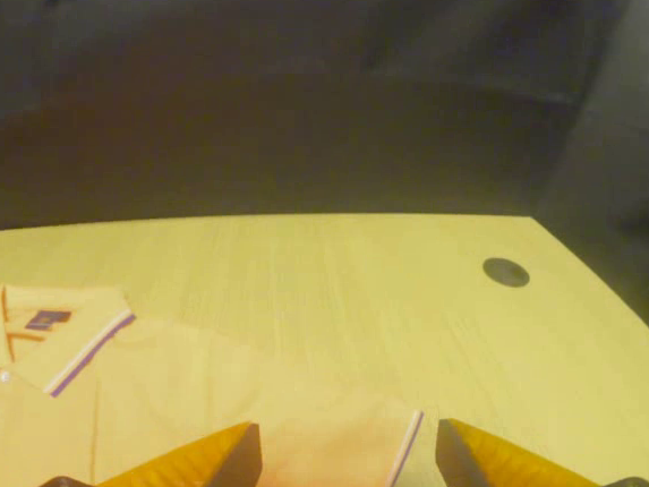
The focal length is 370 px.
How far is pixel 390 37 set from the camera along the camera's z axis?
0.31 meters

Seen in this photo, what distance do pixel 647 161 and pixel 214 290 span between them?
57.3 cm

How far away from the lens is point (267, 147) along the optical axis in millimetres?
377

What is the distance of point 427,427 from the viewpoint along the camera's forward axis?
0.623 ft

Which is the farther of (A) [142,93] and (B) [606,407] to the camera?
(A) [142,93]

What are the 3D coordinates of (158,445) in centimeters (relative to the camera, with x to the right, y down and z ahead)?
(-9.9, 12.8, 16.1)

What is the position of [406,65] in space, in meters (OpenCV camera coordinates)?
(0.080, -0.214, 0.329)

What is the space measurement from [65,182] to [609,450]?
0.61 m

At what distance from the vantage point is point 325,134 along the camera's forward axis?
0.38m

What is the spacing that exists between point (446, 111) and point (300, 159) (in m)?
0.17

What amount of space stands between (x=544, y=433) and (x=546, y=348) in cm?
9.2

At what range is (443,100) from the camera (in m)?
0.36

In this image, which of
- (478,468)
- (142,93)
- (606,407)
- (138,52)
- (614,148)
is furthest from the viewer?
(614,148)

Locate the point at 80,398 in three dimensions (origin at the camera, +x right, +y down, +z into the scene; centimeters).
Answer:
(-16.9, 11.2, 18.2)

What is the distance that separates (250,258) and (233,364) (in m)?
0.14

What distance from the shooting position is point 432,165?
1.363ft

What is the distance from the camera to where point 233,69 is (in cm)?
31.4

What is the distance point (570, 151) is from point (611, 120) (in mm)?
85

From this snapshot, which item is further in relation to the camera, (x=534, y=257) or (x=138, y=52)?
(x=534, y=257)

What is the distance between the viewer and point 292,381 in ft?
0.73

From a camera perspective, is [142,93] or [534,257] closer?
[142,93]

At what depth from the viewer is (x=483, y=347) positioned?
0.25 meters

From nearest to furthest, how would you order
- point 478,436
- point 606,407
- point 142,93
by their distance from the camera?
point 478,436, point 606,407, point 142,93
